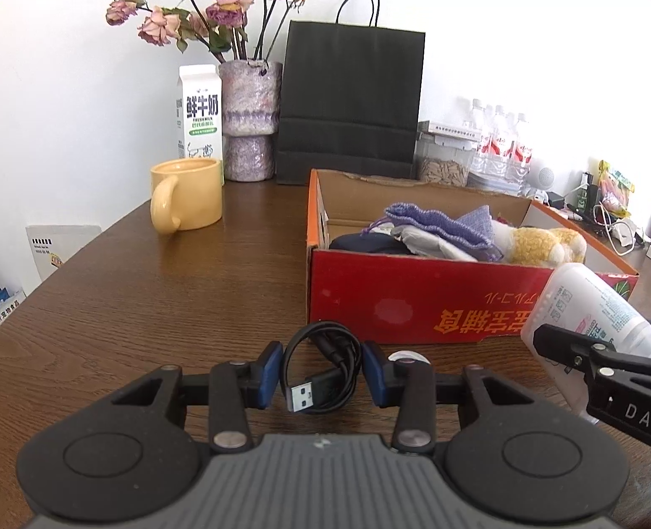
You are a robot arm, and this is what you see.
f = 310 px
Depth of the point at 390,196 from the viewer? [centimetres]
Maybe 38.8 cm.
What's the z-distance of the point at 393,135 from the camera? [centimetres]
53.7 cm from the camera.
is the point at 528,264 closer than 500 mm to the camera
Yes.
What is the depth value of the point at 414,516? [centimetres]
That's 3.7 cm.
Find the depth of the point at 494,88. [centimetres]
It's roughly 56.9 cm from the lens.
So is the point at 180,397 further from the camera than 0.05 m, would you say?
Yes.
